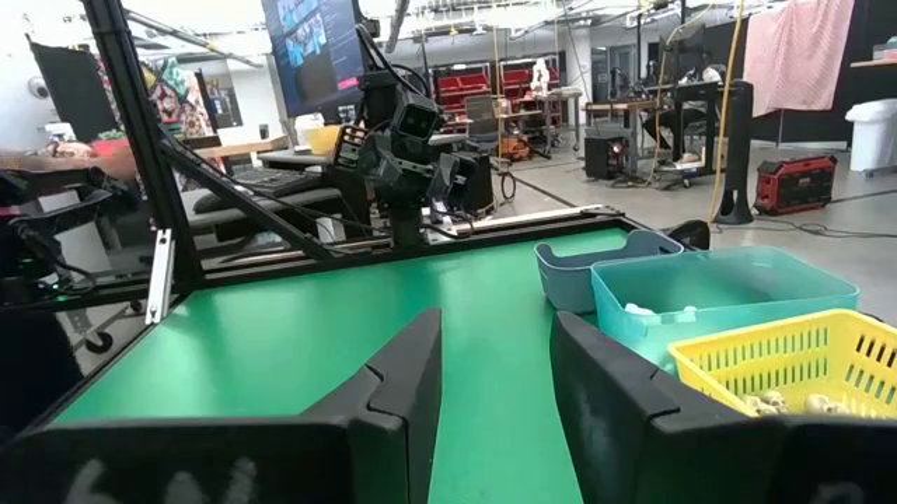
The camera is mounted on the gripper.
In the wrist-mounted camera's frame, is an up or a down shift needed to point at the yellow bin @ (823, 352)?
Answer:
Go down.
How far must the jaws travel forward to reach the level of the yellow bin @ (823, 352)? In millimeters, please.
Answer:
Around 189 millimeters forward.
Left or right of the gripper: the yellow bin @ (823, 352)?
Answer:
Should be right.
